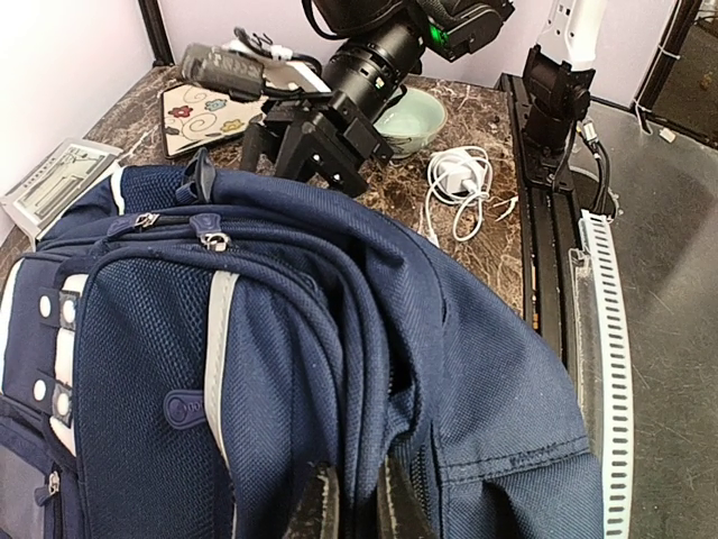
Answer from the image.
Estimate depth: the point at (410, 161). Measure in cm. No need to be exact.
Around 47 centimeters.

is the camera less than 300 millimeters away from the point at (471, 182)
Nope.

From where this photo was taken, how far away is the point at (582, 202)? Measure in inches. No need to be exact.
Around 17 inches.

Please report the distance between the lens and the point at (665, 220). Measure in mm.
Around 418 millimeters.

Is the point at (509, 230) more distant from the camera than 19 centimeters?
Yep.

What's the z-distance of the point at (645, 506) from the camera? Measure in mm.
Around 234 millimeters.

